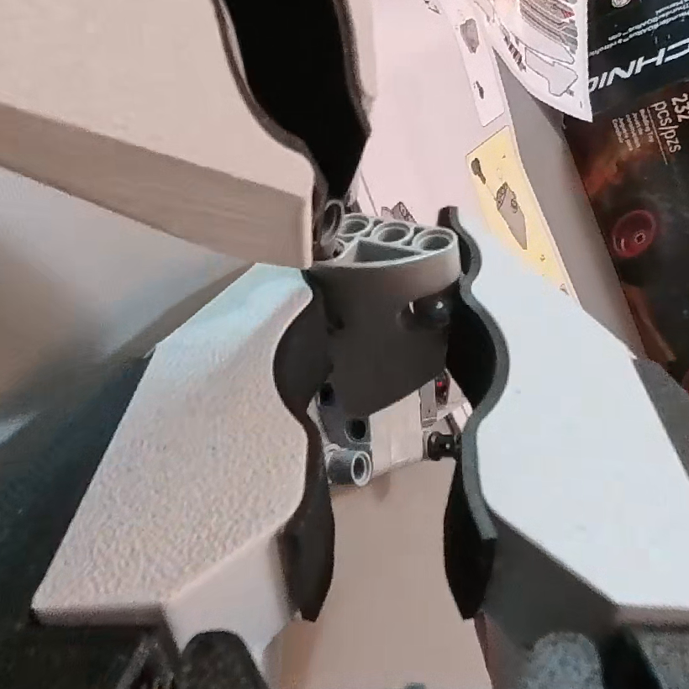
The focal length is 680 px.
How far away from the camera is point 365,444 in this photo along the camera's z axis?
154 millimetres

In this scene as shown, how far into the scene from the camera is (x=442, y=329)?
115 mm

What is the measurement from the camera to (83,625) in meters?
0.067

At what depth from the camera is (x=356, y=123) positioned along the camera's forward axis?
86 mm

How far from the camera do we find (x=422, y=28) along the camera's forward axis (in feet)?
0.744

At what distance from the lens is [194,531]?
0.240 ft

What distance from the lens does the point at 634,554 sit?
0.069m

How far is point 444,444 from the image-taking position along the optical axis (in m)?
0.171
